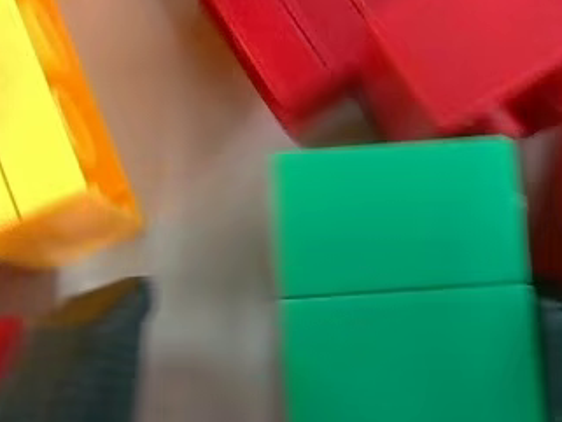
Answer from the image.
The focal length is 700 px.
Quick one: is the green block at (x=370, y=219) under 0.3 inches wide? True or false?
false

